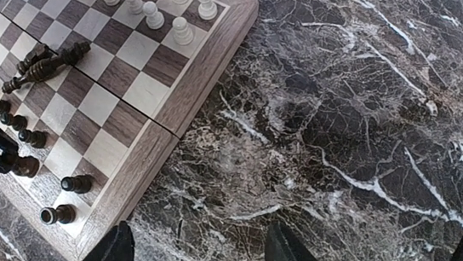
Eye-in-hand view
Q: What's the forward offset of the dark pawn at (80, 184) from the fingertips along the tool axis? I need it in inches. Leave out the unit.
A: 3.7
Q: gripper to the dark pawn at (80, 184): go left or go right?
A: left
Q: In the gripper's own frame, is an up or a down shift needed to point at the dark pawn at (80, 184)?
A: down
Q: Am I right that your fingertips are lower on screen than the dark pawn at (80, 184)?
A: yes
